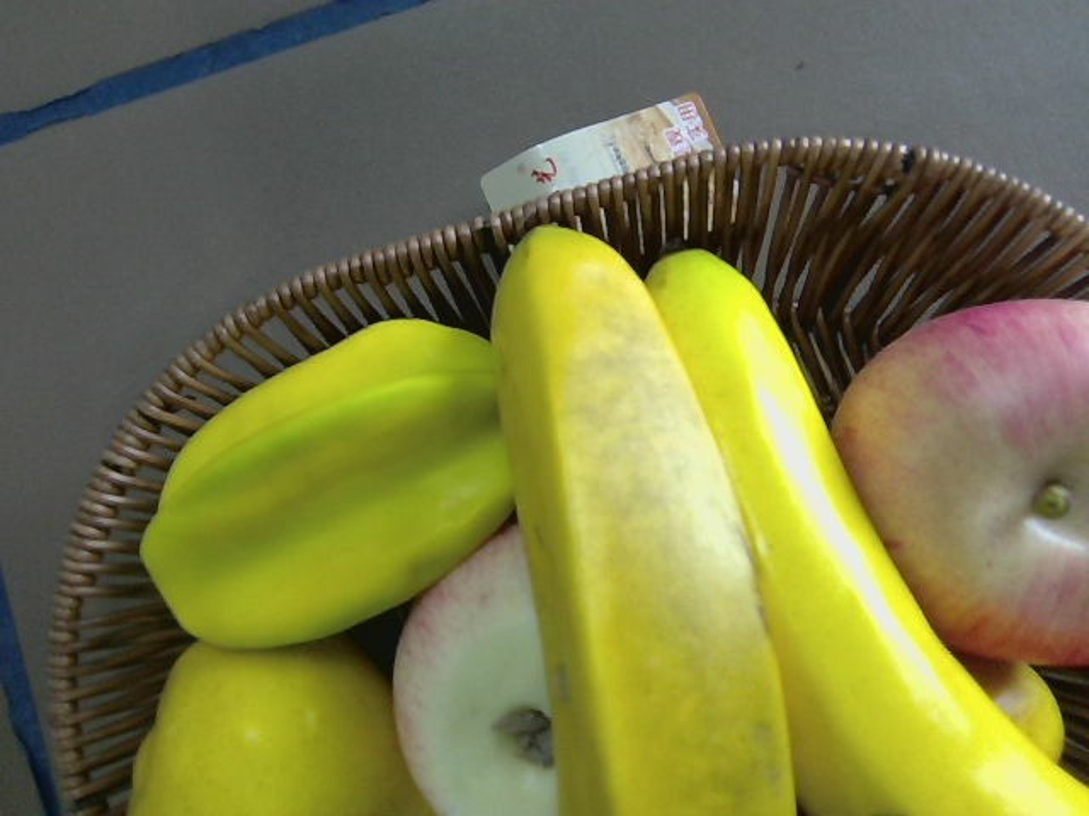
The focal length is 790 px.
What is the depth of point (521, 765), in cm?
16.3
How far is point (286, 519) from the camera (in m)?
0.176
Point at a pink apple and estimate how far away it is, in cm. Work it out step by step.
Pixel: (962, 425)
Opposite edges: (960, 311), (960, 650)
Apparent size = 650 − 311 = 339 px
Physical size ≈ 7.3 cm
Distance = focal length × physical size / apparent size = 790 × 7.3 / 339 = 17.0 cm
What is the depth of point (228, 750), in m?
0.173
